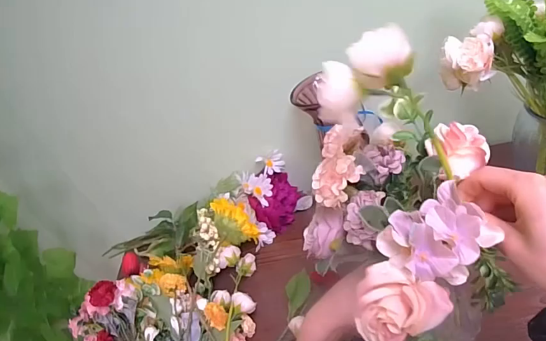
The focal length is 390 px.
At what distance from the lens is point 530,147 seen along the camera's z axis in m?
0.386

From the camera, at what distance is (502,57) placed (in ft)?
1.126

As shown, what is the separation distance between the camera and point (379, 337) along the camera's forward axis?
20.8 cm

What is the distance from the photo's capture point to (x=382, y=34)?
0.205 m
